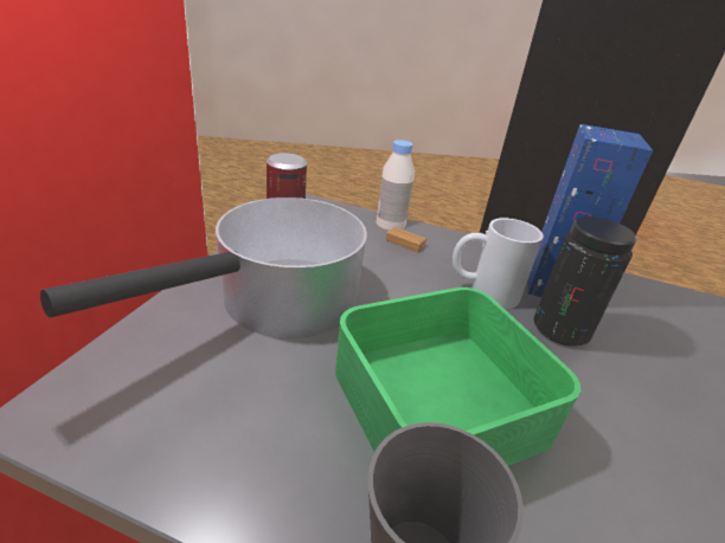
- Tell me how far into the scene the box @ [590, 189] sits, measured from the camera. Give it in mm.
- Around 532 mm.
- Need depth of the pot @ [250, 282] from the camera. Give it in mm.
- Around 462 mm.
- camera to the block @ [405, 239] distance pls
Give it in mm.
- Around 692 mm.
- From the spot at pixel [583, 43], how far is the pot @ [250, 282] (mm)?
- Around 1463 mm.
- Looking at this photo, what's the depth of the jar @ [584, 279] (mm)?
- Around 485 mm.
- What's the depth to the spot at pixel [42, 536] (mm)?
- Around 773 mm.
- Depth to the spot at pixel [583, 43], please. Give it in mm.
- Around 1427 mm.
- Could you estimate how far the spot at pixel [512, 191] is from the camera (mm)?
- Around 1724 mm.
